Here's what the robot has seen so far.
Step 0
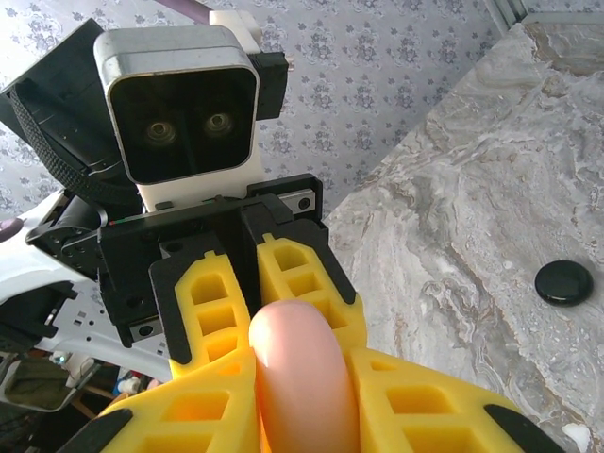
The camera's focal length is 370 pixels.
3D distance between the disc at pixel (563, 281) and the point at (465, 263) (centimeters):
12.1
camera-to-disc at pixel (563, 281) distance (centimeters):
35.9
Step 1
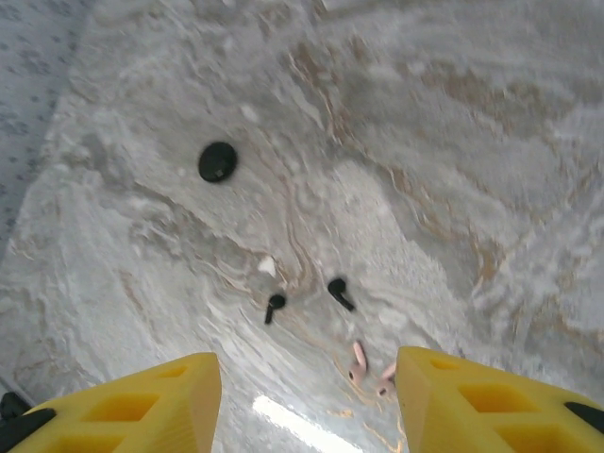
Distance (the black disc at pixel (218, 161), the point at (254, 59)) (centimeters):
13.3
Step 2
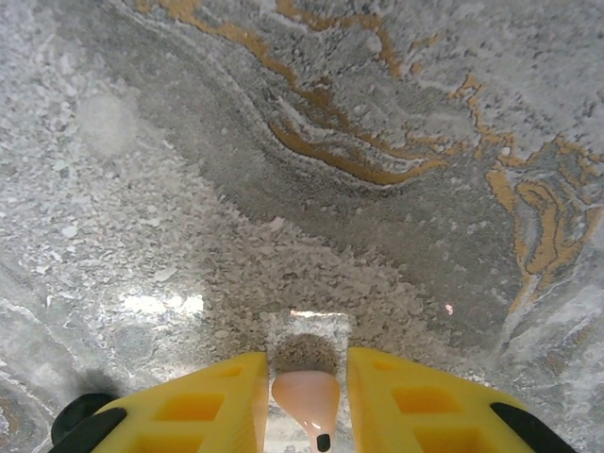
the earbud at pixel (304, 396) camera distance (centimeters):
8.7
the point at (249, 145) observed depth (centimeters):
7.3
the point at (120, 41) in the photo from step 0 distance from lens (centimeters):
8.9
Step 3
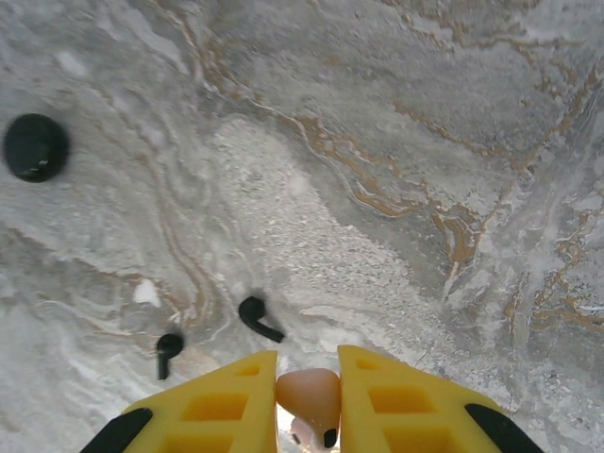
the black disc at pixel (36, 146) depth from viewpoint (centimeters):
25.3
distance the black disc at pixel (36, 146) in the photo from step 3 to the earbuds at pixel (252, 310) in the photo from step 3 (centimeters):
19.1
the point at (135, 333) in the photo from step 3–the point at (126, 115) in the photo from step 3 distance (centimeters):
15.0
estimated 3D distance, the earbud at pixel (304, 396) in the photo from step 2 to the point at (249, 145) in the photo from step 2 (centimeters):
5.9
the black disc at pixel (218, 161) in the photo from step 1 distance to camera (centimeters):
40.3
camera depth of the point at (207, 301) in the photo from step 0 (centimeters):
11.4
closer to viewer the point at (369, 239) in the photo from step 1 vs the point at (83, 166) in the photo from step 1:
point at (369, 239) in the photo from step 1
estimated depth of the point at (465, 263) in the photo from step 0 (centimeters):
46.9
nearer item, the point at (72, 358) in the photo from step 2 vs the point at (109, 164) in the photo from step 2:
point at (109, 164) in the photo from step 2
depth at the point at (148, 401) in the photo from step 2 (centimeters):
6.7
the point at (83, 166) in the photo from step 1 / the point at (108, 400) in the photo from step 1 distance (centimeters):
58.7
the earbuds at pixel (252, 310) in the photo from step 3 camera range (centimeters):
21.5
